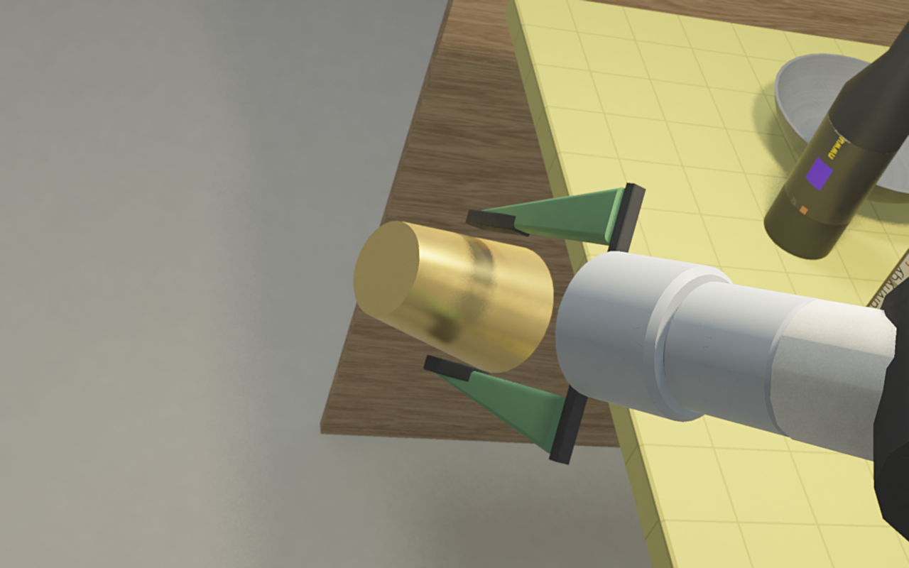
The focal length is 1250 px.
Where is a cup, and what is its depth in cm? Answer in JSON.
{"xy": [456, 292], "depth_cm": 62.7}
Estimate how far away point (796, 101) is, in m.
1.127
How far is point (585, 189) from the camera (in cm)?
99.2
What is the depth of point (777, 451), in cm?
85.2
